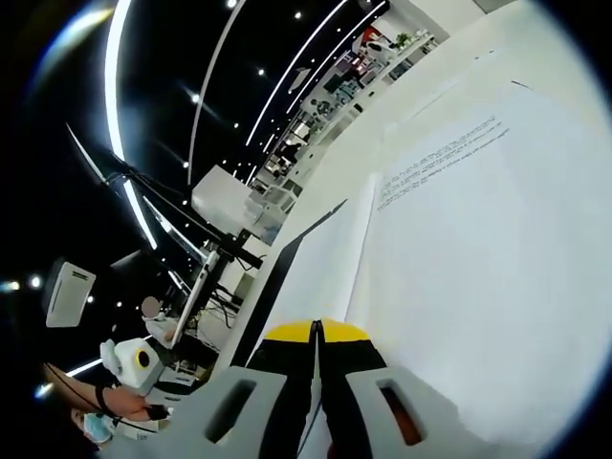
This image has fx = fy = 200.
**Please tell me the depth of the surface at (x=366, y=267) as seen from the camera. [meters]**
0.145 m

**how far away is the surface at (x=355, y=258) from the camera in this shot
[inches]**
6.6 in

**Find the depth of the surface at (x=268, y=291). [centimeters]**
35.8 cm

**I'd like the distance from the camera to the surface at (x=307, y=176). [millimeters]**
2711 mm

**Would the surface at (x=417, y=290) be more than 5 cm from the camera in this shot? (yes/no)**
Yes

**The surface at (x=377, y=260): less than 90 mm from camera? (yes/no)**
No

